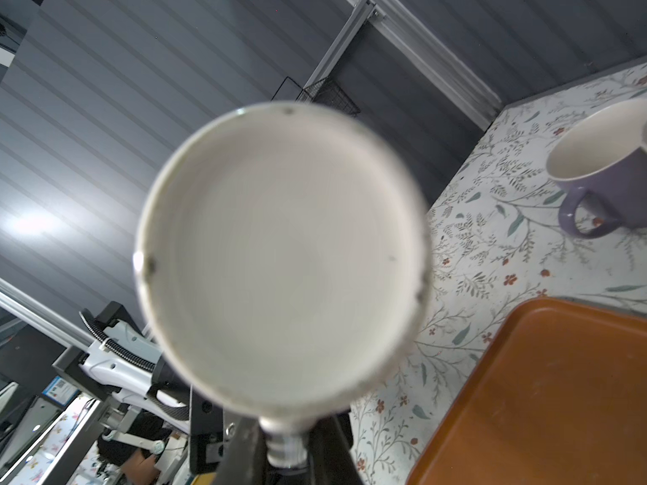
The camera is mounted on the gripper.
Camera-wise, the spot at pixel <555, 421> or the spot at pixel <548, 198>, which is closer?
Answer: the spot at pixel <555, 421>
Calculate the distance from the spot at pixel <402, 57> to the spot at pixel <548, 198>. Roughly is fine.
Answer: roughly 18 inches
Distance of the spot at pixel <193, 44> from camera < 10 inches? Reply YES or NO.
Answer: NO
Could you estimate how far the spot at pixel <402, 57> is from the camera? Roughly is fine.
Answer: roughly 27 inches
